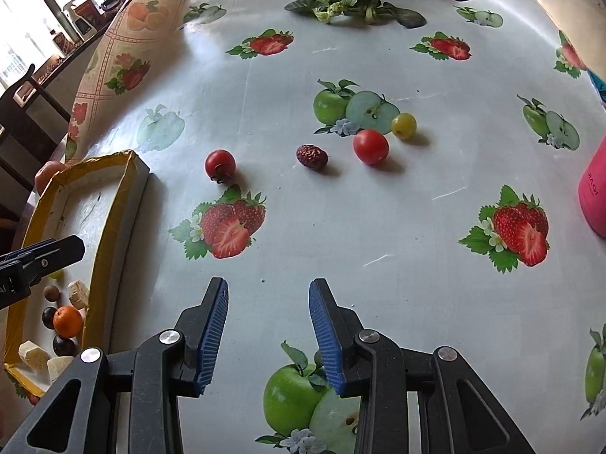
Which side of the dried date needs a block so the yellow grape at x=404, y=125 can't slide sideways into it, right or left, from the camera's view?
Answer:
Right.
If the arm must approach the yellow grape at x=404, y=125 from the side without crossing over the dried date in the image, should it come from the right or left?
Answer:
Right.
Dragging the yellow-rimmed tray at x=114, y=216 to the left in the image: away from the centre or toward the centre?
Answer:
Away from the centre.
